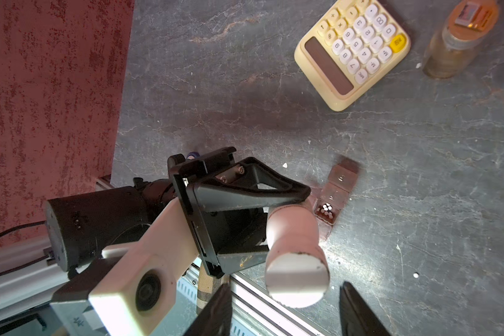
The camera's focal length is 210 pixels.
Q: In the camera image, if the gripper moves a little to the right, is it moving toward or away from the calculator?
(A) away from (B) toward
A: B
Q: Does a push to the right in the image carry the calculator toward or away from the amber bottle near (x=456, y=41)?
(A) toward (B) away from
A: A
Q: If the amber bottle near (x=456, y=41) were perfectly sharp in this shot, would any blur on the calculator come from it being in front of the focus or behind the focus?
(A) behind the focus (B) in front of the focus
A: A
